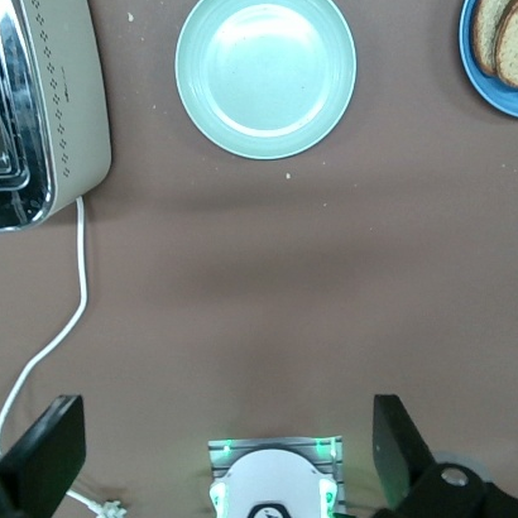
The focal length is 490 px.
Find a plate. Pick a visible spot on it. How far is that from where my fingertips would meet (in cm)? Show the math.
Where the fingertips would meet: at (231, 405), depth ≈ 16.4 cm
Plate: at (264, 49), depth ≈ 54.7 cm
Forward = object depth - fingertip depth = 54.7 - 16.4 = 38.3 cm
Right of the fingertips ≈ 1.4 cm
Down from the fingertips ≈ -25.3 cm
Distance = √(forward² + right² + down²) = √(38.3² + 1.4² + (-25.3)²) = 45.9 cm
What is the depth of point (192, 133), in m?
0.584
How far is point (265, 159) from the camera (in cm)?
59.2
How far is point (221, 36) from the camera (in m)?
0.543
